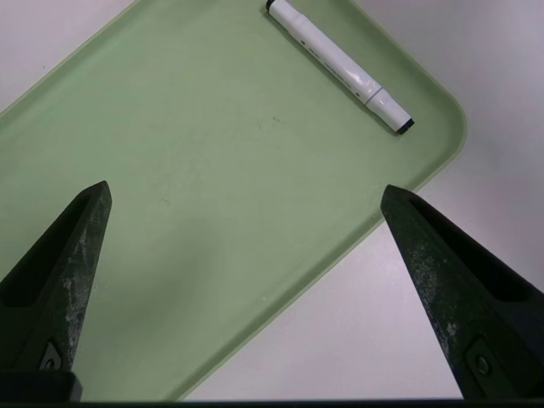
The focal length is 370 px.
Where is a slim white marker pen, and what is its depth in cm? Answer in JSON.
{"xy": [341, 64], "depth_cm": 28.3}
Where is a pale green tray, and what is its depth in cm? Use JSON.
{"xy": [26, 170], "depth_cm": 30.6}
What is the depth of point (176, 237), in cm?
28.9
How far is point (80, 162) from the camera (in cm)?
30.3
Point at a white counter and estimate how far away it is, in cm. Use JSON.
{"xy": [508, 85], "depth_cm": 28.8}
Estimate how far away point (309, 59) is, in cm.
30.1
